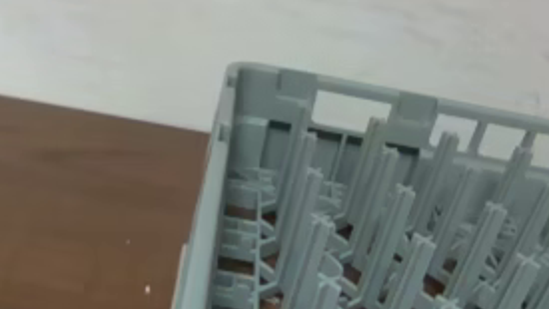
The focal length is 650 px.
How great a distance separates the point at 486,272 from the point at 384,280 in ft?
0.353

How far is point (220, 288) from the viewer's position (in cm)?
37.7

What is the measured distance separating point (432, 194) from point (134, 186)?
0.746 ft

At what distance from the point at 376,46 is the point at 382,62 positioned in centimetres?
1.6

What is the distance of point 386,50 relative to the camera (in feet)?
1.952

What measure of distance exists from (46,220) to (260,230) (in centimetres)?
14.7

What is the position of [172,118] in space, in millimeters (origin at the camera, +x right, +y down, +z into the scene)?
(-98, -33, 615)

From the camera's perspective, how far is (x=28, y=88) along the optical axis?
1.965 feet

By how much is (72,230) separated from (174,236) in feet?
0.231

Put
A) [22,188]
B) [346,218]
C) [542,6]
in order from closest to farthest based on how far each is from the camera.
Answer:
[22,188], [346,218], [542,6]

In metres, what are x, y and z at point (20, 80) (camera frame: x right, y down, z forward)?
(-0.238, -0.069, 0.595)

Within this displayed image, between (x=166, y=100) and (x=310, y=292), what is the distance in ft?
1.099

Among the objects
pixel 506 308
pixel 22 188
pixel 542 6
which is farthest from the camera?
pixel 542 6

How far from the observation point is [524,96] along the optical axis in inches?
24.22

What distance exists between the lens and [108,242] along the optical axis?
0.422m

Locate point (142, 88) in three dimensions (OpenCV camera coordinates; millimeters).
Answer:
(-124, -61, 603)

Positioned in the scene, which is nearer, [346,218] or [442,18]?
[346,218]

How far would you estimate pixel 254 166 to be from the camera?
20.68 inches

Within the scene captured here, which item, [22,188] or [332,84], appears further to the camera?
[332,84]

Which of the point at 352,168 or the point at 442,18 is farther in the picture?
the point at 442,18

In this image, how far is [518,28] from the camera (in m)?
0.591

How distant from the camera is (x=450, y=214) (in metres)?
0.496

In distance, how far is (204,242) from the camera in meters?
0.265
